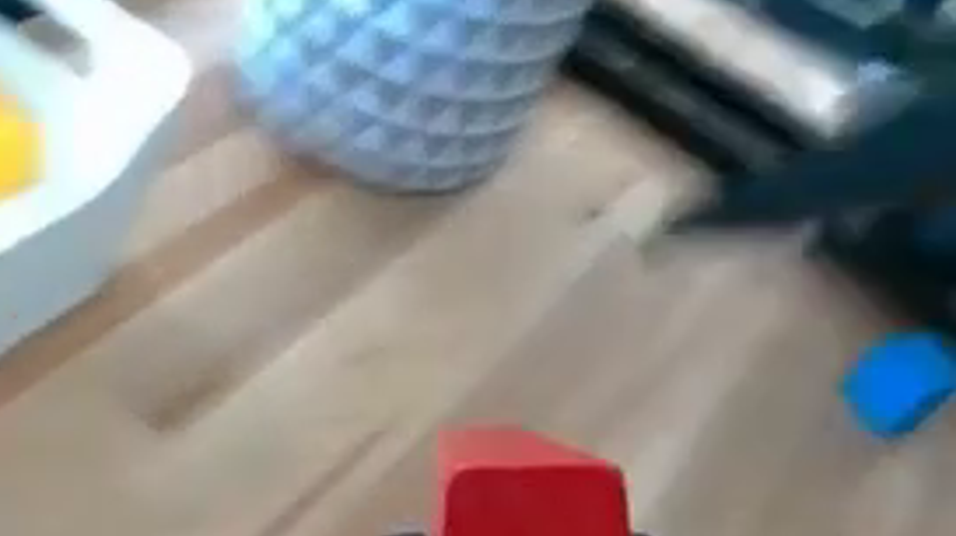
direction to move the small blue block at x=905, y=376 to reach the red block at x=530, y=527, left or right: left
Toward the red block at x=530, y=527, the small blue block at x=905, y=376 must move in the image in this vertical direction: down.
the small blue block at x=905, y=376 is the destination; in depth from the camera, the red block at x=530, y=527 goes farther
